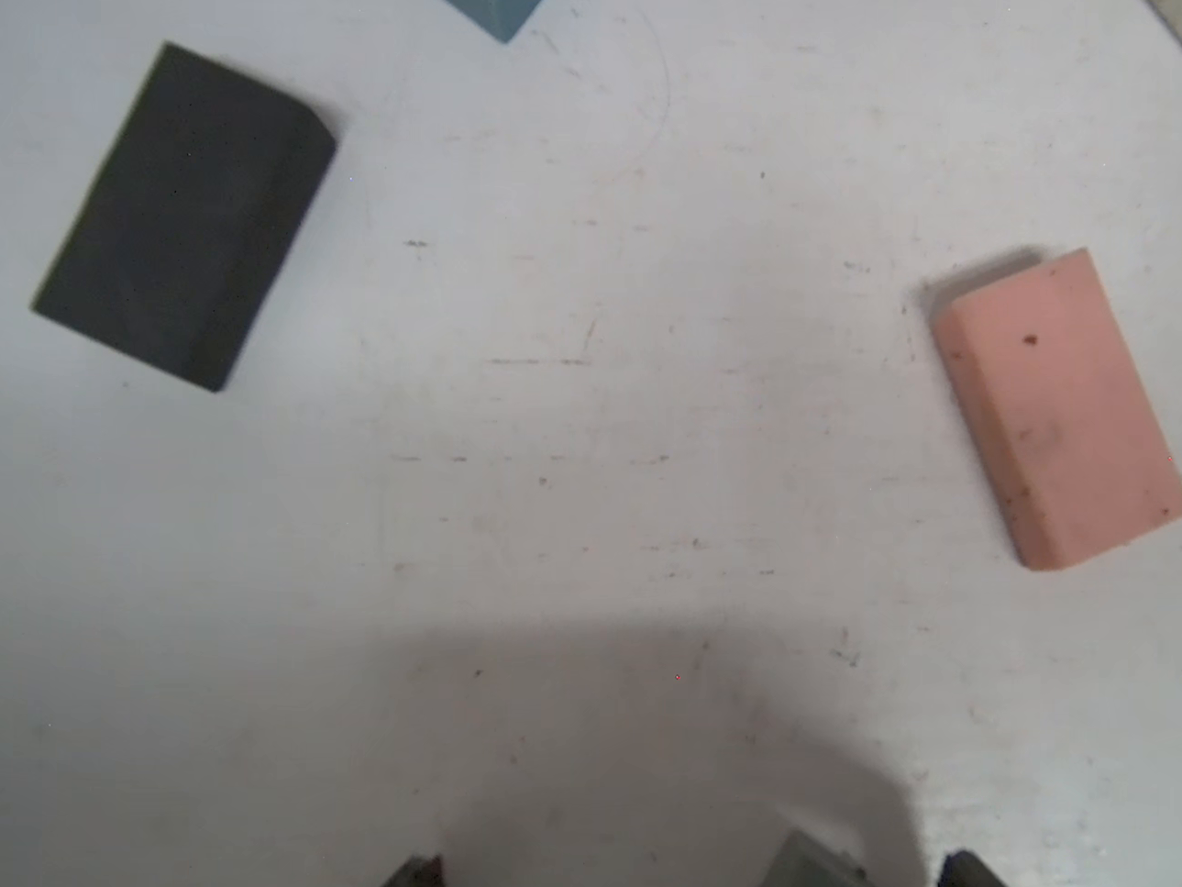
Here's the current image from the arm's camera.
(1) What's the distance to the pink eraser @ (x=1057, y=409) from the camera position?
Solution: It's about 3.8 inches away.
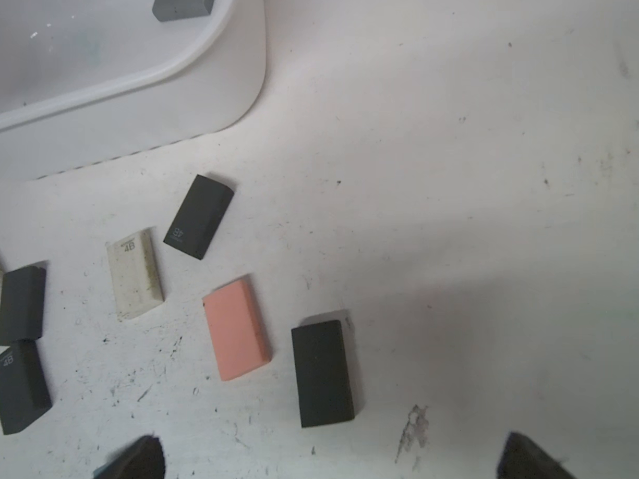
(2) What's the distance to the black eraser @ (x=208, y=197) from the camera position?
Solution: It's about 8.4 inches away.
